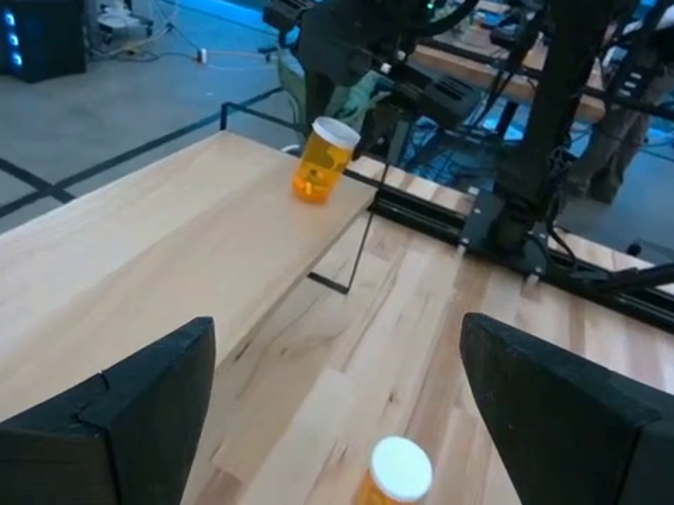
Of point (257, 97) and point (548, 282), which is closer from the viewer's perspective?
point (548, 282)

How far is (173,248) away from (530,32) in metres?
1.785

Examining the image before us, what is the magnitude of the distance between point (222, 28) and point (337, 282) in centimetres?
478.3

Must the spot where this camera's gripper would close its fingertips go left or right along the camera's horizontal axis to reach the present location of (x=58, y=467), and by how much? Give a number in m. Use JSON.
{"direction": "left", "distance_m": 0.030}

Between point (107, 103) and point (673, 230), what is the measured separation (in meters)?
3.619

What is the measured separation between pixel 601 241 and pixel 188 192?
9.036 feet

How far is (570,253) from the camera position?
0.716 metres

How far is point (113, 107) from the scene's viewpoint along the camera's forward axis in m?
2.756

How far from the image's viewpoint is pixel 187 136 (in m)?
2.650

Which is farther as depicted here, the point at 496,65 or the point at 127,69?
the point at 127,69

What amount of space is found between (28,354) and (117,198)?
0.562 ft

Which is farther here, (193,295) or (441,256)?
(441,256)

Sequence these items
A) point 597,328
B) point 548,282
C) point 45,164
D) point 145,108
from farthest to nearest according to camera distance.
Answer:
point 145,108 > point 45,164 > point 548,282 > point 597,328

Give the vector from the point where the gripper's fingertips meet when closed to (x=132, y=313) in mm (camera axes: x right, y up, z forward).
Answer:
(-130, -19, 168)

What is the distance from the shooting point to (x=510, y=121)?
3.041 m

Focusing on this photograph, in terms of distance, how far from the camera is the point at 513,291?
0.655 m

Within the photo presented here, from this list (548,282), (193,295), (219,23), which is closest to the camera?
(193,295)

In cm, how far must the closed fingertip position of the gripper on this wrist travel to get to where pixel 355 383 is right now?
37.0

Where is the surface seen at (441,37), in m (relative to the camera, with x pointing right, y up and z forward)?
(0.463, 0.964, 2.084)

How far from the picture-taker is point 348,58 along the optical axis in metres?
0.299

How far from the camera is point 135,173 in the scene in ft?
1.343

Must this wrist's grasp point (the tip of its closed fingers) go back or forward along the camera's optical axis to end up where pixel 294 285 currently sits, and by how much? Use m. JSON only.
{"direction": "forward", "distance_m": 0.233}

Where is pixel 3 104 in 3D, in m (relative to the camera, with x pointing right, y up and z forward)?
(-1.954, 0.870, 2.487)

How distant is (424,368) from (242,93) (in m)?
3.283

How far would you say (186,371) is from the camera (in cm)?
8.2

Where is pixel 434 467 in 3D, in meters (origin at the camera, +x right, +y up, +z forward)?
(0.085, -0.191, 0.407)

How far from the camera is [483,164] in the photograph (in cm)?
290.7
